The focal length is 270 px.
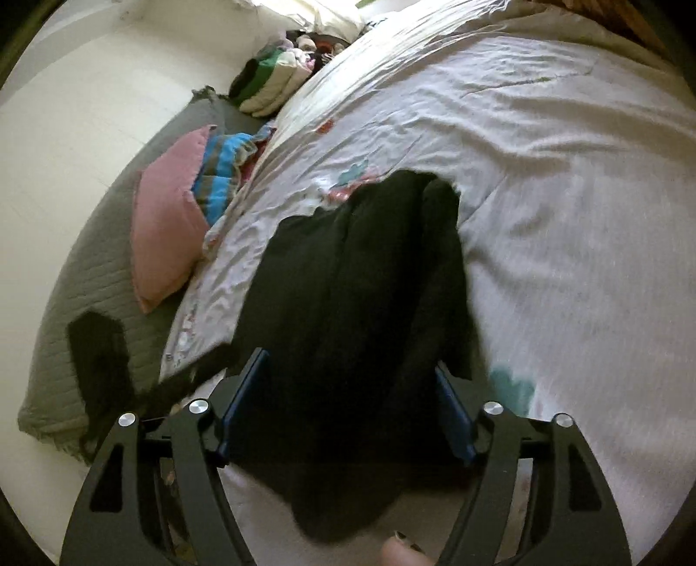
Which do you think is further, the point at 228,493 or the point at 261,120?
the point at 261,120

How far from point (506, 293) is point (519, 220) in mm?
49

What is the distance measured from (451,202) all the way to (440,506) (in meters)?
0.179

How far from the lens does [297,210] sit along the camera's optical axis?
386 mm

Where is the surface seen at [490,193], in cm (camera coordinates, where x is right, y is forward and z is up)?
(10.2, 16.0, 6.5)

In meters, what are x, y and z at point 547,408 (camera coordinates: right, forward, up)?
(0.089, 0.083, -0.054)

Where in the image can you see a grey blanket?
(87, 283)

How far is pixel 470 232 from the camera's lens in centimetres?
16.3

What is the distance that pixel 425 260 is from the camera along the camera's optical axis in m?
0.147

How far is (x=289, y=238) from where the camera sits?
0.268 metres

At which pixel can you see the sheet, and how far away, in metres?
(566, 218), 0.111 metres

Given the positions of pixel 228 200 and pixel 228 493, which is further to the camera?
pixel 228 200

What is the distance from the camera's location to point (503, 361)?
0.111 m

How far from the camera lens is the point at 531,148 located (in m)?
0.138

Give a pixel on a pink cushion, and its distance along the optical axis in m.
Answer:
[170, 235], 0.681 m

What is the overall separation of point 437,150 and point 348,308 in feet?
0.587

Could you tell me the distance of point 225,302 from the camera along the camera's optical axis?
0.469 m

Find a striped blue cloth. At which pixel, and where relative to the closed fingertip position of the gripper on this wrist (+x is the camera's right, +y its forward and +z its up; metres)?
[222, 174], offset (-0.406, 0.628, 0.400)

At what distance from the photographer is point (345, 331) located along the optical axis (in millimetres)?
136

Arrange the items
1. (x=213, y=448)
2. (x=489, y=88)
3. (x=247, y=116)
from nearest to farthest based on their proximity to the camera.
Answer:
(x=213, y=448)
(x=489, y=88)
(x=247, y=116)

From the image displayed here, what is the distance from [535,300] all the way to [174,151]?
116.1 centimetres
